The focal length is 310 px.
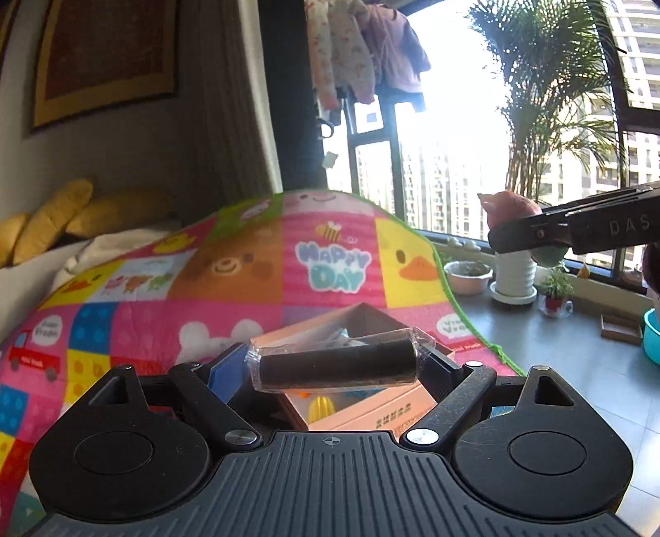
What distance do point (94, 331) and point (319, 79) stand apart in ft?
4.889

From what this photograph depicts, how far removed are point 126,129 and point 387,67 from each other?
4.637 ft

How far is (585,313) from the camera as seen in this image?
133.1 cm

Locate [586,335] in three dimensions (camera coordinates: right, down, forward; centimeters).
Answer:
(131.6, 32.3, 116.0)

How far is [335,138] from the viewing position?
3.172 meters

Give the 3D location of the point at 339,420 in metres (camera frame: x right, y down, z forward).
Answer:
(0.008, 0.139, 0.267)

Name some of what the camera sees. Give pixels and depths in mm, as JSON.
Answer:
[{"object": "pink box", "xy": [371, 413], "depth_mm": 285}, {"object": "black roll", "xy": [336, 366], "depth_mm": 122}]

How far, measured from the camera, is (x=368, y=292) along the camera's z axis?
0.560 metres

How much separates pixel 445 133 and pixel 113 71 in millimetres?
2236

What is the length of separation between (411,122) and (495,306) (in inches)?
66.01

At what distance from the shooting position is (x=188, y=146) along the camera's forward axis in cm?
106.7

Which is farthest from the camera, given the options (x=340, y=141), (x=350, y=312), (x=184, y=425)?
(x=340, y=141)

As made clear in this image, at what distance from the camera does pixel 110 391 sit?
7.4 cm

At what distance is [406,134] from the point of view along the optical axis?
2.451 metres

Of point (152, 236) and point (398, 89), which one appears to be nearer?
point (152, 236)

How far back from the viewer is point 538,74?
3.806 feet

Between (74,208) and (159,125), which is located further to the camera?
(159,125)

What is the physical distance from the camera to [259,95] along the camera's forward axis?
744mm
